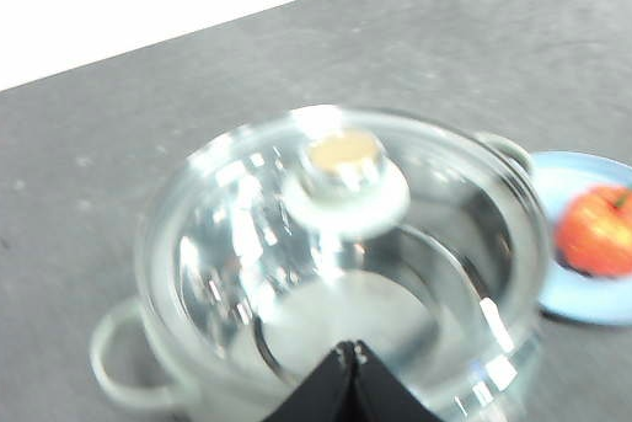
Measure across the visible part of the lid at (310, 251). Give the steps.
Real size ≈ 23.7 cm
Edges: (138, 241), (544, 265)
Apparent size = √((544 − 138)² + (265 − 241)²) = 407 px
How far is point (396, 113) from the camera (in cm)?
40.8
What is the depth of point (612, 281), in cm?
46.7
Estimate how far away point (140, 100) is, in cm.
67.8
